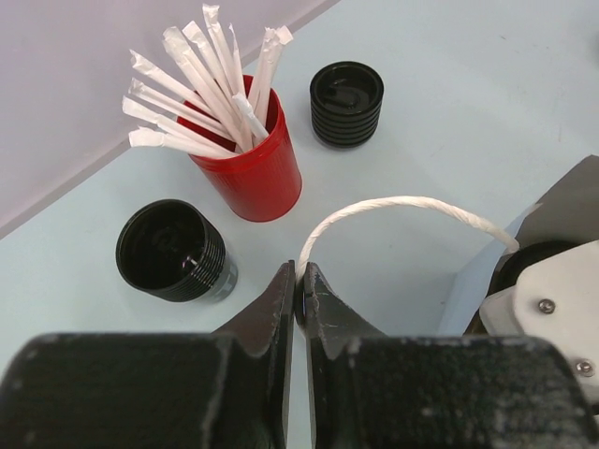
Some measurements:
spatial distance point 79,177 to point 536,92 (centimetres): 67.2
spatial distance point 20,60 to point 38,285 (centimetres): 27.8
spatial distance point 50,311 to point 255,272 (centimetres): 27.4
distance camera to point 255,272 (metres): 0.453
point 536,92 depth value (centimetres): 49.6
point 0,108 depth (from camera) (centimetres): 42.7
